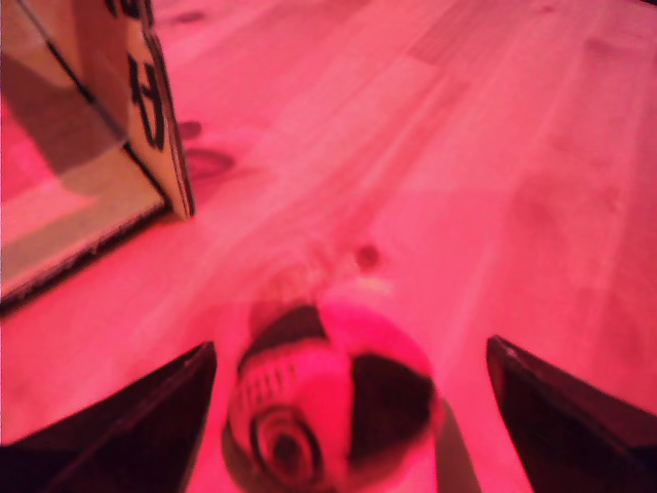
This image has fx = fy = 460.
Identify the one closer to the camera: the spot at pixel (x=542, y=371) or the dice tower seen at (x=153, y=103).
spot at pixel (x=542, y=371)

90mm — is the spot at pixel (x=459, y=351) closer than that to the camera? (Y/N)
N

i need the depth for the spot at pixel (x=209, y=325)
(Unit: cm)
16.2

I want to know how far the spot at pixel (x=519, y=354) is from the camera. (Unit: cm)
11.4

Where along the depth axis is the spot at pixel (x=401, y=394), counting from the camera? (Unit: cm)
11.9

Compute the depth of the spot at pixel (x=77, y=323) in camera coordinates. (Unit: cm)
15.8

